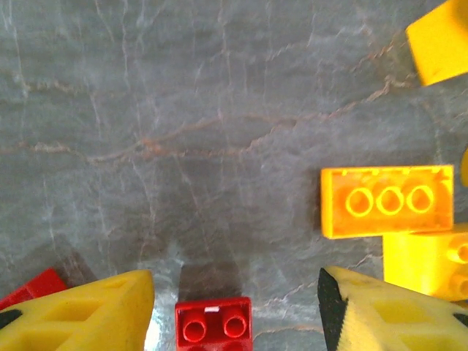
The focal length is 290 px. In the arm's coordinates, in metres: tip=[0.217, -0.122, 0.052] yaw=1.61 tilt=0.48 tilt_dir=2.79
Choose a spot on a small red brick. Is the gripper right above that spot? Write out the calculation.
Small red brick: at (215, 325)
Spot straight below the gripper: (217, 249)
Error right in the picture ≈ -0.003 m
Error up in the picture ≈ -0.026 m
Picture right, in the arm's axes = (cos(yaw), sin(yaw)) = (cos(1.61), sin(1.61)) = (-0.039, 0.999)
Picture up, in the arm's axes = (-sin(yaw), cos(yaw)) = (-0.999, -0.039)
Move = error right × picture right + error up × picture up = -0.003 × (-0.039, 0.999) + (-0.026) × (-0.999, -0.039) = (0.026, -0.002) m
Goal = tip + move = (0.217, -0.122) + (0.026, -0.002) = (0.243, -0.124) m
Distance to move = √(0.026² + (-0.002)²) = 0.026 m
Lined up (within 0.02 m)? 0.026 ≥ 0.02, so no
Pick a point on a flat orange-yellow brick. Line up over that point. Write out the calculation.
Flat orange-yellow brick: at (386, 199)
Spot straight below the gripper: (217, 249)
Error right in the picture ≈ 0.080 m
Error up in the picture ≈ 0.022 m
Picture right, in the arm's axes = (cos(yaw), sin(yaw)) = (cos(1.61), sin(1.61)) = (-0.039, 0.999)
Picture up, in the arm's axes = (-sin(yaw), cos(yaw)) = (-0.999, -0.039)
Move = error right × picture right + error up × picture up = 0.080 × (-0.039, 0.999) + 0.022 × (-0.999, -0.039) = (-0.025, 0.079) m
Goal = tip + move = (0.217, -0.122) + (-0.025, 0.079) = (0.192, -0.043) m
Distance to move = √((-0.025)² + 0.079²) = 0.083 m
Already lined up (within 0.02 m)? 0.083 ≥ 0.02, so no
